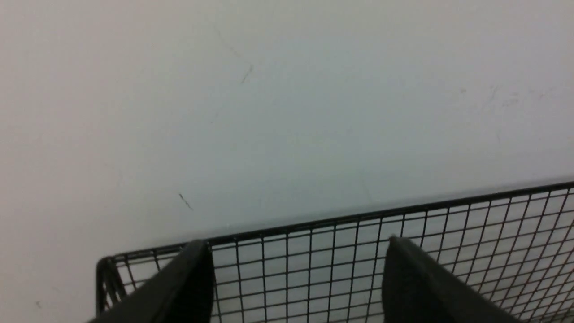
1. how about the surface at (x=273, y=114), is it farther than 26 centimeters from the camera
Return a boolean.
false
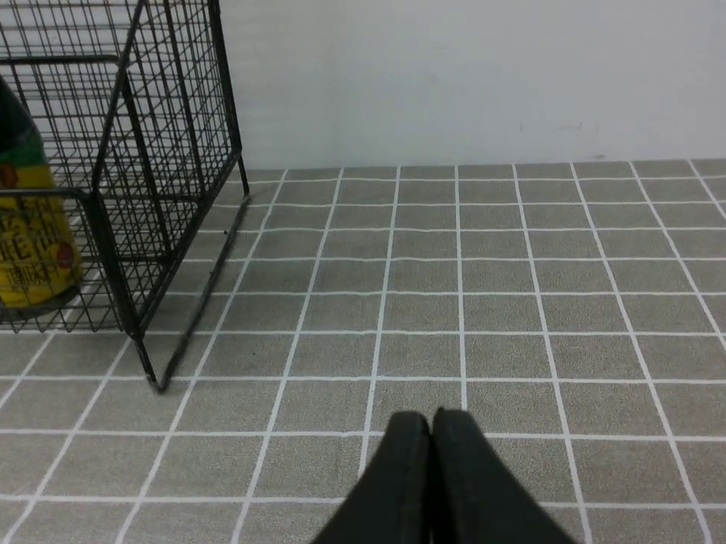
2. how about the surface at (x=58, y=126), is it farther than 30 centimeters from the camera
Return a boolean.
true
